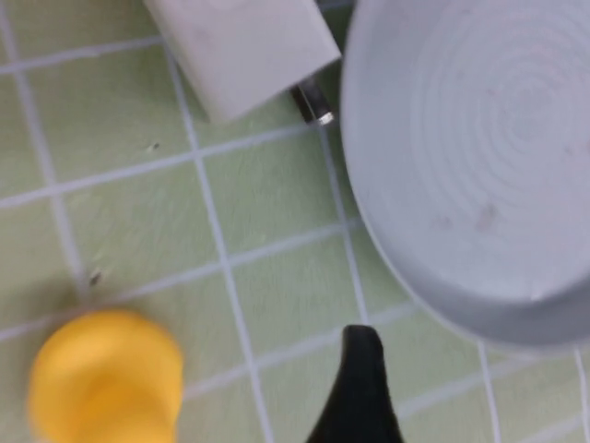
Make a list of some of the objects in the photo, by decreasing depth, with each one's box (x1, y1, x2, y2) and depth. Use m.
gray plate: [342, 0, 590, 349], 0.231 m
black metal object: [291, 77, 335, 126], 0.201 m
white box: [145, 0, 340, 121], 0.176 m
yellow plastic cup: [29, 310, 183, 443], 0.159 m

